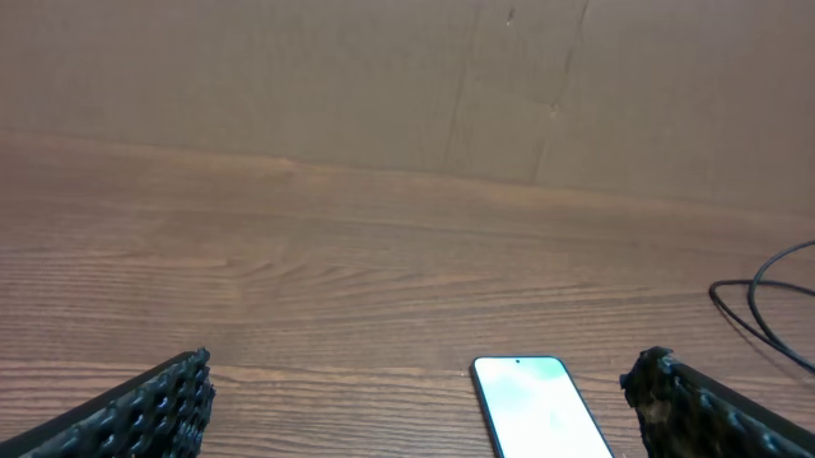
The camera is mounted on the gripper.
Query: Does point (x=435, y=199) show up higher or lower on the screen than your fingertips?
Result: higher
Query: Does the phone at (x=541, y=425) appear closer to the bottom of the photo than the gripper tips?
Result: yes
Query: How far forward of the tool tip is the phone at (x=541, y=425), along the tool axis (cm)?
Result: 11.8
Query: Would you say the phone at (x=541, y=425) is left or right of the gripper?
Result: right
